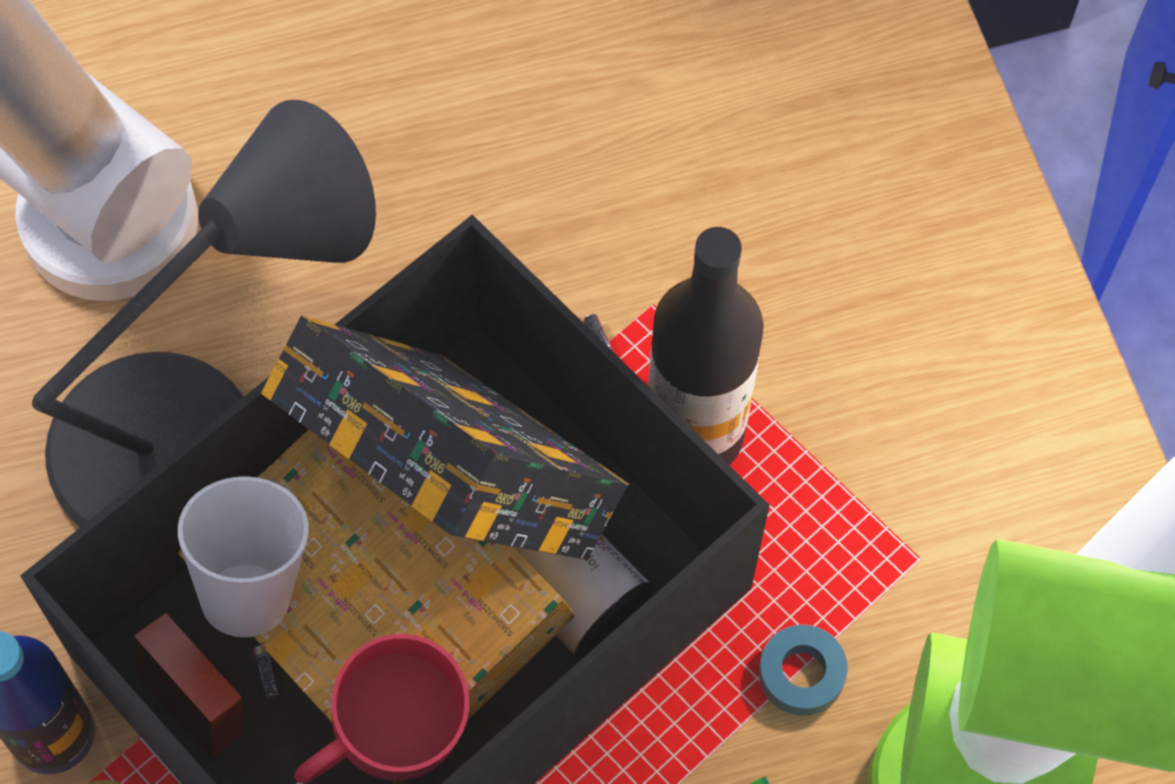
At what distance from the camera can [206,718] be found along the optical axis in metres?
1.631

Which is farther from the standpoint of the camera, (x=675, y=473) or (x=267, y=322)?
(x=267, y=322)

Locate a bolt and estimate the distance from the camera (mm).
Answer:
(264, 670), 1703 mm

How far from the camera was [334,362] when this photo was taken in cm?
157.8

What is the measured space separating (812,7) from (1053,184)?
108.5 centimetres

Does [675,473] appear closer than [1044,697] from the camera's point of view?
No

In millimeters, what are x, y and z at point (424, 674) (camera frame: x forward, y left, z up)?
(1602, 110, -190)

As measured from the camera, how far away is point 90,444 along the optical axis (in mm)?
1772

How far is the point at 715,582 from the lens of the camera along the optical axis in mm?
1645

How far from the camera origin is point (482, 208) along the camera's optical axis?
1877 mm

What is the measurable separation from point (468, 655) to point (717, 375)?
25.4 cm

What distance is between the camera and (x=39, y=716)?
1.576m

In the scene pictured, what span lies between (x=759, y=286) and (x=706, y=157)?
122 millimetres

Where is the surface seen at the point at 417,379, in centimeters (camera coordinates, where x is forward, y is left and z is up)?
(159.3, 11.4, 0.8)

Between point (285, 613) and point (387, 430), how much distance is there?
0.168 metres

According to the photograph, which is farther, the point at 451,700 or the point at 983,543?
the point at 983,543

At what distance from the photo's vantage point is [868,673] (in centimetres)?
172.4

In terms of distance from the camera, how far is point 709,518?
1.696m
